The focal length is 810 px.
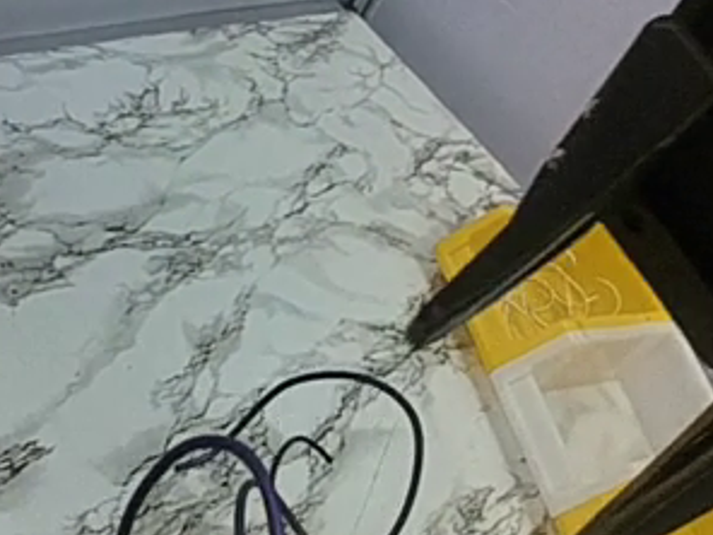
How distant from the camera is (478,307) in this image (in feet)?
0.503

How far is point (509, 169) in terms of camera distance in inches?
35.34

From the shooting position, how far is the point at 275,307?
58.3cm

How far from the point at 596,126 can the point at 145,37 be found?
0.631m

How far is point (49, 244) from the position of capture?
1.712 feet

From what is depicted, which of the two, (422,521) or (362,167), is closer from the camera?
(422,521)

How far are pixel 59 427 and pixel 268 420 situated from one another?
5.37 inches

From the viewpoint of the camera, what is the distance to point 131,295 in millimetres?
530

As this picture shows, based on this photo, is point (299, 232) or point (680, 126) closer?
point (680, 126)

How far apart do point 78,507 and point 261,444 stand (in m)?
0.126

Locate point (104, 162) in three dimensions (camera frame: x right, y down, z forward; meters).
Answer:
(-0.189, -0.077, 0.589)

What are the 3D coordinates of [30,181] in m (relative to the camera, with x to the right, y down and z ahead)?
(-0.232, -0.058, 0.544)

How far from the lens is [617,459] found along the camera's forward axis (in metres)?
0.645

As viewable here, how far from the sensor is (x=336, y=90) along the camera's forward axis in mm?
787

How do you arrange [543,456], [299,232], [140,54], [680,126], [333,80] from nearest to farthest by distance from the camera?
[680,126]
[543,456]
[299,232]
[140,54]
[333,80]

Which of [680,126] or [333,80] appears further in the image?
[333,80]

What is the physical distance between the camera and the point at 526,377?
23.31 inches

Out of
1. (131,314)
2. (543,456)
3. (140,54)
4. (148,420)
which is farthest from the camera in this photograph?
(140,54)

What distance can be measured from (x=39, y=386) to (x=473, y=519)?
301 millimetres

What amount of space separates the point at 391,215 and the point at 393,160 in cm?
7.9

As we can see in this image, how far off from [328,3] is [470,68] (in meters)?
0.180

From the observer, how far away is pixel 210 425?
49.9 cm

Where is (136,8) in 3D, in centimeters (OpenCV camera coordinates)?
(-20.6, -24.2, 71.7)
